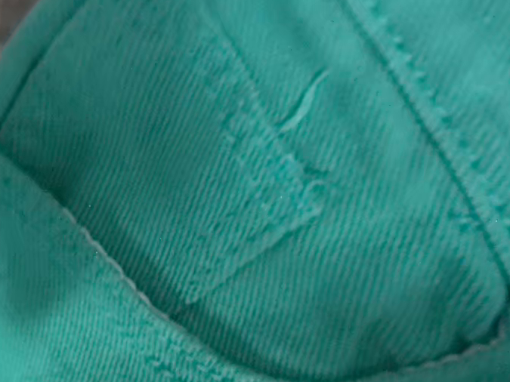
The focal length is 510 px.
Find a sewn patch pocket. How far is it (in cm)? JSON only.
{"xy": [136, 126], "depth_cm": 10.8}
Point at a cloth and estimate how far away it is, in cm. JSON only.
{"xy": [363, 170], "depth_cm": 9.5}
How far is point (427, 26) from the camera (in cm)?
9.0
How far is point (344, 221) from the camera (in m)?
0.096
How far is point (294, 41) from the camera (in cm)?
9.8
